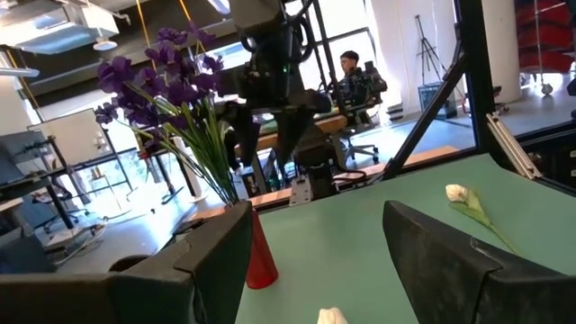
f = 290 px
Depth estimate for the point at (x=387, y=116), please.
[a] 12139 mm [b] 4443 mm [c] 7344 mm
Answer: [b] 4443 mm
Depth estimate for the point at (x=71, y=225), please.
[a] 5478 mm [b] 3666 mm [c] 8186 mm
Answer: [b] 3666 mm
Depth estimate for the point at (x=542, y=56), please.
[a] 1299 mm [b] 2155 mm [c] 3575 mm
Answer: [c] 3575 mm
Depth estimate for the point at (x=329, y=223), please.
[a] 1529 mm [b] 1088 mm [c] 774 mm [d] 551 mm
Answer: [d] 551 mm
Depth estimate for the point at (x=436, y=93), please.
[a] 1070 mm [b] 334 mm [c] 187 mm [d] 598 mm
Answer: [d] 598 mm
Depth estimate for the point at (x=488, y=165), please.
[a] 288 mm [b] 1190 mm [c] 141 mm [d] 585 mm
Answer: [d] 585 mm
